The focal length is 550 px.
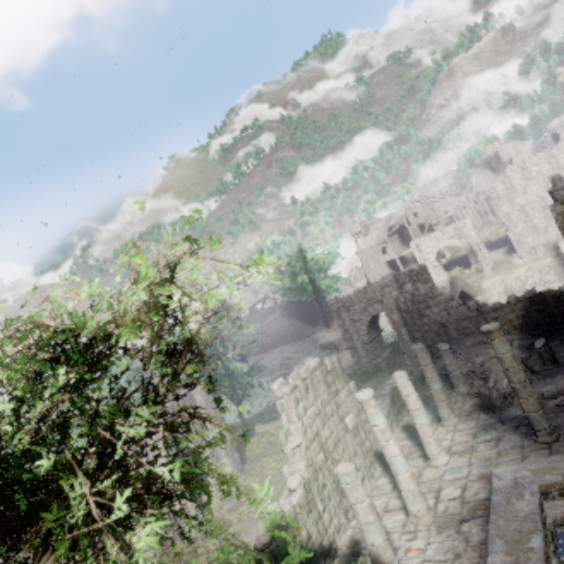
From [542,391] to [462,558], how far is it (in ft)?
30.9

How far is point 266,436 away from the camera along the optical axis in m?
39.7

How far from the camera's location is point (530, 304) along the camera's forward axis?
1189 inches

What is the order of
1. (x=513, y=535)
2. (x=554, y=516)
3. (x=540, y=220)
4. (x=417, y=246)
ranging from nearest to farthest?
1. (x=513, y=535)
2. (x=554, y=516)
3. (x=540, y=220)
4. (x=417, y=246)

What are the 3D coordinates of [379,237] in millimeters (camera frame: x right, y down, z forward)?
(13646, -6802, 81764)

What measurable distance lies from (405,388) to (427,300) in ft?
41.4

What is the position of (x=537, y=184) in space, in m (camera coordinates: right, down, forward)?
(28.27, -11.35, 65.38)

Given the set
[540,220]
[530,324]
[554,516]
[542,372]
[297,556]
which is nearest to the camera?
[297,556]

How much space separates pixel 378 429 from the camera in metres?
17.2

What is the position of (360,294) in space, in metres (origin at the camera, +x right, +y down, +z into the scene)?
(5.77, 0.74, 43.52)

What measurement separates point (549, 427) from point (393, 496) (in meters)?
5.36

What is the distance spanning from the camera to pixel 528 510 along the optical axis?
15.4m

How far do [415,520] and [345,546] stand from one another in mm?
2252

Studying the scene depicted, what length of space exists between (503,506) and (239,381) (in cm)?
2479

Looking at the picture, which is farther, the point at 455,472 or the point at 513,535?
the point at 455,472

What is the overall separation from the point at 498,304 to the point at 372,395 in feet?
53.8

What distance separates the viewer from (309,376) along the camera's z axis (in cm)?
2007

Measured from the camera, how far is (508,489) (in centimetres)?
1657

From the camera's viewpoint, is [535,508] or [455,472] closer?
[535,508]

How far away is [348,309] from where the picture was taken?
4424 cm

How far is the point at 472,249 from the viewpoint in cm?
6933

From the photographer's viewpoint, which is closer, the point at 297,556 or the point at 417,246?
the point at 297,556

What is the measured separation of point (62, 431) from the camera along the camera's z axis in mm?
4293
